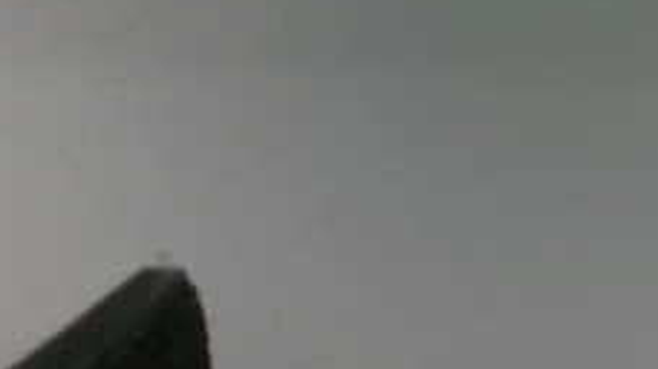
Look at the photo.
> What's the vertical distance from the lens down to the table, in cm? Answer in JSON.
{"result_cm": 24.8}
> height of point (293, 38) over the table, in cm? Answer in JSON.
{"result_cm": 0.0}
